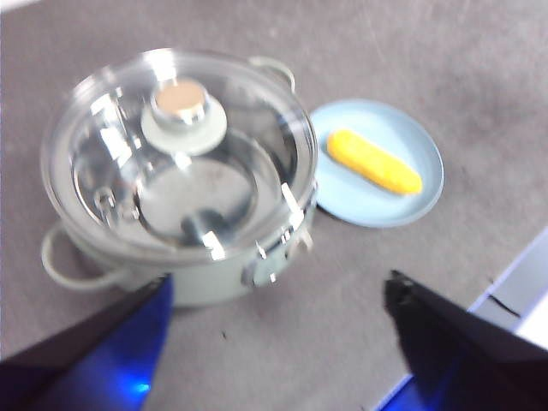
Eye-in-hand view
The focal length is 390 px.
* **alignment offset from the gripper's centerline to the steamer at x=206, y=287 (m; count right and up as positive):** (-0.066, -0.118)
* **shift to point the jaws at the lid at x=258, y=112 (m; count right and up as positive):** (-0.024, 0.019)
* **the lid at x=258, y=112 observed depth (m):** 0.423
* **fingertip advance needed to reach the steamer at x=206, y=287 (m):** 0.185
